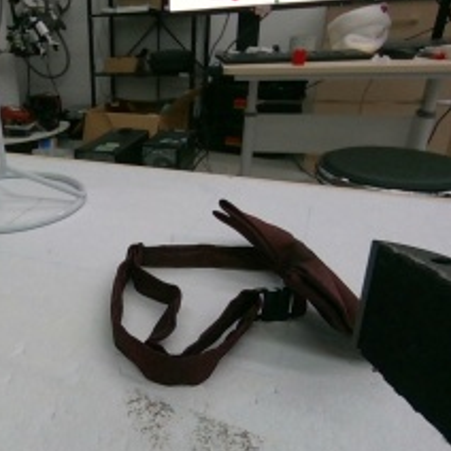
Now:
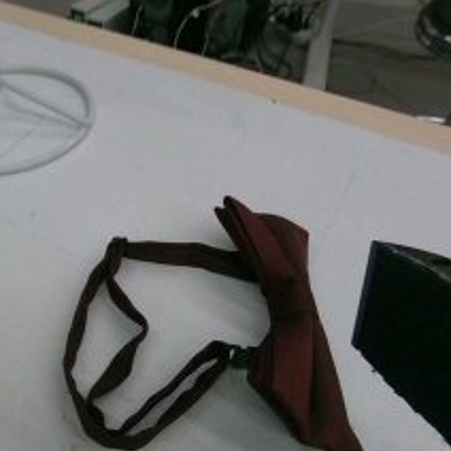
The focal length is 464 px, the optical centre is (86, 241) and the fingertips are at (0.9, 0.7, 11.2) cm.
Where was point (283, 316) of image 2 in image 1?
[295, 262]
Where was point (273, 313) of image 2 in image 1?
[286, 272]
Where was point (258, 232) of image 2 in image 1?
[255, 218]
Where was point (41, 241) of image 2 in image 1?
[63, 264]
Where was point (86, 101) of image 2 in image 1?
[75, 186]
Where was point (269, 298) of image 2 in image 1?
[278, 266]
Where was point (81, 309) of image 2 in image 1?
[117, 290]
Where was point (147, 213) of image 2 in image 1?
[153, 240]
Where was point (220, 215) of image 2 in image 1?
[219, 217]
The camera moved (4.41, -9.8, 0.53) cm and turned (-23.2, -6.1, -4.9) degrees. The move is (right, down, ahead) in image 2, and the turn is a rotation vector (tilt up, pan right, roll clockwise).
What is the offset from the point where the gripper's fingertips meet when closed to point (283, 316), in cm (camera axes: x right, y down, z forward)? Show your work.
Same point in image 1: (295, 262)
Lens distortion: small
Without the rotation = (295, 262) rotated by (23.2, 6.1, 4.9) degrees = (379, 85)
Parallax in y = 85 - 316 = -231 px
Pixels from centre = 85 - 241 = -156 px
Depth = (focal length * move down - pixels from centre * move ahead) / parallax = (464 * (-9.8) - (-156) * 0.53) / (-231) = (-4547.2 - (-82.68)) / (-231) = -4464.52 / (-231) = 19.3 cm
Right of the camera = (x - centre x) * depth / focal length = (283 - 86) * 19.3 / 464 = 8.2 cm
Down from the camera = (y - centre y) * depth / focal length = (316 - 241) * 19.3 / 464 = 3.1 cm
Offset = (right, down, depth) - fingertips = (8.2, 3.1, 19.3) - (0.9, 0.7, 11.2) = (7.3, 2.4, 8.1) cm
Would the fingertips close on that exact spot? no
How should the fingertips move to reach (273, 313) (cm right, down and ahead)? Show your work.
Same point in image 1: (286, 272)
Lens distortion: small
Without the rotation = (286, 272) rotated by (23.2, 6.1, 4.9) degrees = (365, 96)
Parallax in y = 96 - 313 = -217 px
Pixels from centre = 96 - 241 = -145 px
Depth = (focal length * move down - pixels from centre * move ahead) / parallax = (464 * (-9.8) - (-145) * 0.53) / (-217) = (-4547.2 - (-76.85)) / (-217) = -4470.35 / (-217) = 20.6 cm
Right of the camera = (x - centre x) * depth / focal length = (273 - 86) * 20.6 / 464 = 8.3 cm
Down from the camera = (y - centre y) * depth / focal length = (313 - 241) * 20.6 / 464 = 3.2 cm
Offset = (right, down, depth) - fingertips = (8.3, 3.2, 20.6) - (0.9, 0.7, 11.2) = (7.4, 2.5, 9.4) cm
Would the fingertips close on that exact spot? no
